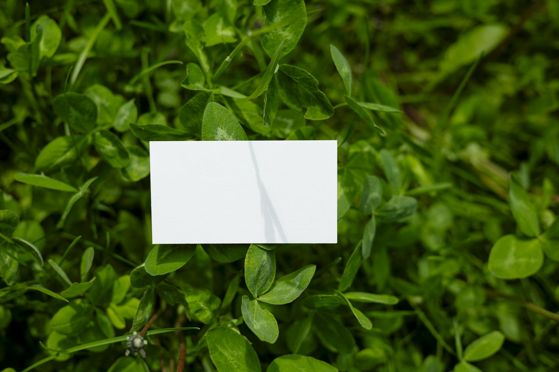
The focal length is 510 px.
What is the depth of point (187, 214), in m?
0.246
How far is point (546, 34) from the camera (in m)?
0.423
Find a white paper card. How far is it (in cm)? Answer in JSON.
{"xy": [243, 191], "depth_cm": 24.6}
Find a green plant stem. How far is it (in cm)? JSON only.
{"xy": [89, 47], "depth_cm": 29.7}
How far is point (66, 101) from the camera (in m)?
0.253
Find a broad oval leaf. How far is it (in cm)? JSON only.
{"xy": [299, 364], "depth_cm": 24.4}
